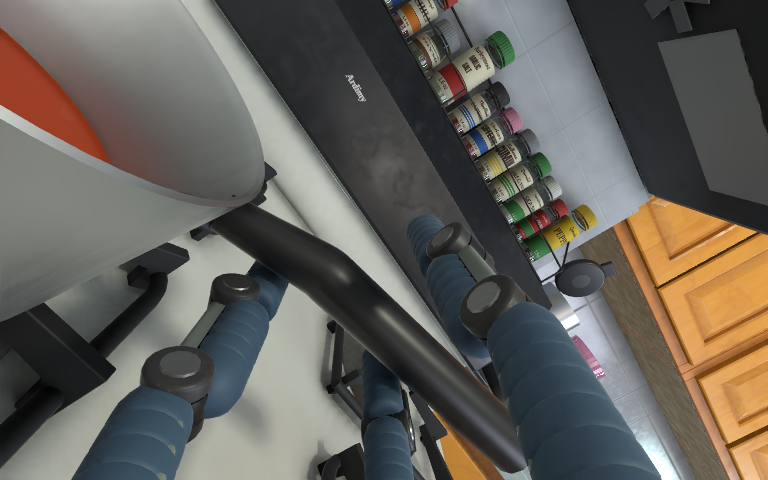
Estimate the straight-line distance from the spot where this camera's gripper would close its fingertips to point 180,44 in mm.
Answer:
145

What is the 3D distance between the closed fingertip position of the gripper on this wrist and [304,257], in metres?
0.040

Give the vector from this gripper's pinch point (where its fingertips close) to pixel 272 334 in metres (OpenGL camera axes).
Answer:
(-0.087, -0.057, -0.188)

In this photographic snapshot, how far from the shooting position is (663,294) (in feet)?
3.359

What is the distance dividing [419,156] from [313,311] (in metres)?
0.266

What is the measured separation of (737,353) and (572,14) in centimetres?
105.7

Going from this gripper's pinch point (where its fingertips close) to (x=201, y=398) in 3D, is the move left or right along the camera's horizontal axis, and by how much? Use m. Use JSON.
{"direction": "left", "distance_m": 0.031}

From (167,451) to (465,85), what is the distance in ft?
2.160

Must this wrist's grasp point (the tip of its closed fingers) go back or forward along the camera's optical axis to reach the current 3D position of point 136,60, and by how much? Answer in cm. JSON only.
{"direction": "forward", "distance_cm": 2.3}

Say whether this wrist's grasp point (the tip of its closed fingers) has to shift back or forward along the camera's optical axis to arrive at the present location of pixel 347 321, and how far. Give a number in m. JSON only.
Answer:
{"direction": "back", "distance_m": 0.023}

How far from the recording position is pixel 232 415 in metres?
0.255

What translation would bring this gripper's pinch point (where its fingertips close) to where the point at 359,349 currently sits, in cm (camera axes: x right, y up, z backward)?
(-2.2, -11.6, -35.8)

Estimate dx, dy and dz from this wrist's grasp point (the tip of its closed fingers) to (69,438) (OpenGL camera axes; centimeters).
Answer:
(-11.9, -5.6, 0.0)

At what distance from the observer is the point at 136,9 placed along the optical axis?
18.3 cm

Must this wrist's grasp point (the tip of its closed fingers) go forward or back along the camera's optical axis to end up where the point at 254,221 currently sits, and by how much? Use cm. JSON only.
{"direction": "back", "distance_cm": 3.3}

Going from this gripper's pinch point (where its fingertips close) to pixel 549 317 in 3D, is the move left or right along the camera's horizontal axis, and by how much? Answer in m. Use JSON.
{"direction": "right", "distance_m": 0.042}

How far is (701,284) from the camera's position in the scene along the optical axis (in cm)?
102.3

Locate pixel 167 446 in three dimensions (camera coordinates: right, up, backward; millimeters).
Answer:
(-41, -39, -76)

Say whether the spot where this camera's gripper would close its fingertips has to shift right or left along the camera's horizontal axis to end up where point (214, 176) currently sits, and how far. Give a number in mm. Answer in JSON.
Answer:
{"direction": "left", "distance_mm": 60}

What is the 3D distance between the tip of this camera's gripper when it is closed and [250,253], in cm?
5.0
